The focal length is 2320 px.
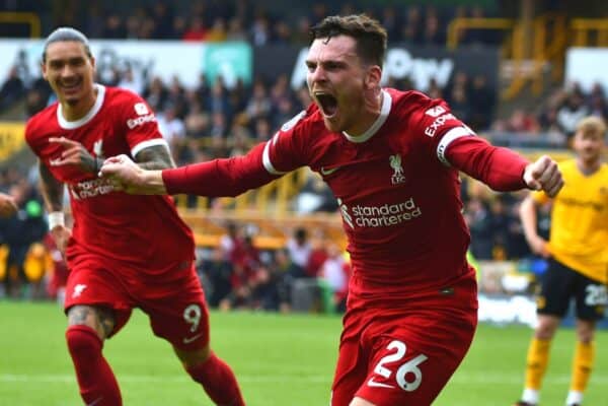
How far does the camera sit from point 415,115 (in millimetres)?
10724

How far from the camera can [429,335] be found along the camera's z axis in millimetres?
10822

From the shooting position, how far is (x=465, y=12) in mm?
57352

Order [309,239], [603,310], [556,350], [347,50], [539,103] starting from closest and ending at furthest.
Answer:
[347,50]
[603,310]
[556,350]
[309,239]
[539,103]

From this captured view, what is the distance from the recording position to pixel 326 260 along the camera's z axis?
40267 millimetres

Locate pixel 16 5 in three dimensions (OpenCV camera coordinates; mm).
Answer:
(-7942, -5449, 64185)

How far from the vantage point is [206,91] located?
52147 mm

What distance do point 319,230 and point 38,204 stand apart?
17.7 ft

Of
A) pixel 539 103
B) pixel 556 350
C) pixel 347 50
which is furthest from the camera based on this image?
pixel 539 103

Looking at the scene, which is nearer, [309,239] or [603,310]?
[603,310]

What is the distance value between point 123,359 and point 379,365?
535 inches

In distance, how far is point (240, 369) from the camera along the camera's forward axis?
2274 cm

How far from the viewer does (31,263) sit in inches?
1711

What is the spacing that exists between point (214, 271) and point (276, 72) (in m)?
14.1

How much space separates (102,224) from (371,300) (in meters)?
3.23

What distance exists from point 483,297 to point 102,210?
73.9 ft

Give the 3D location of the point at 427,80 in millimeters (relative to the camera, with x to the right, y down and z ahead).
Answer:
(2692, -2669, 50754)

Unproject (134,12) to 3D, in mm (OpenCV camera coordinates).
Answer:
(-4758, -5326, 65079)

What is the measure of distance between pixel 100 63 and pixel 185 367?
39.8 metres

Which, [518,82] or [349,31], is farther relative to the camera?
[518,82]

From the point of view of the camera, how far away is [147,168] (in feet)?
43.4

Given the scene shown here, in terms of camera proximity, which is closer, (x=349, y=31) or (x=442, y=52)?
(x=349, y=31)

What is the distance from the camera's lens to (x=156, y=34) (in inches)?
2279
